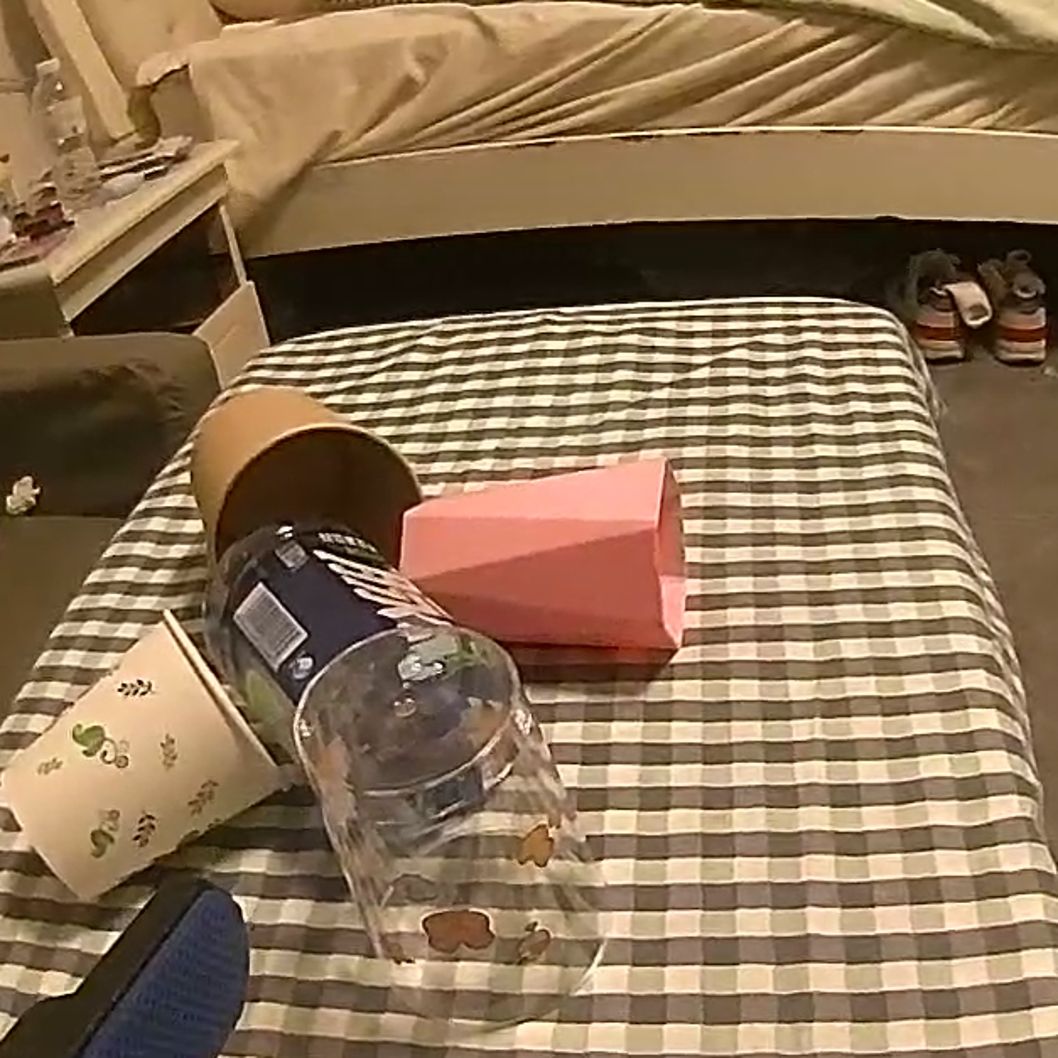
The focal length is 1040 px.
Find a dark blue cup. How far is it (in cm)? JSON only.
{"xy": [307, 608], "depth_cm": 30.9}
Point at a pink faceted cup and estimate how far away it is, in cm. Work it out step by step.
Position in the image: (552, 566)
Edges: (530, 479), (563, 650)
Span in the image = √((563 - 530)² + (650 - 479)²) = 174 px
Physical span ≈ 6.1 cm
Depth = focal length · physical span / span in the image = 1040 · 6.1 / 174 = 36.5 cm
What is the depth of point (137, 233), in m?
1.13
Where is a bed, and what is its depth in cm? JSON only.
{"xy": [768, 51], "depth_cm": 127.7}
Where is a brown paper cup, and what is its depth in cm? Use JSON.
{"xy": [282, 473], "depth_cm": 36.3}
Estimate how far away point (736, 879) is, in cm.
30.0
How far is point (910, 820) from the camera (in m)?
0.31
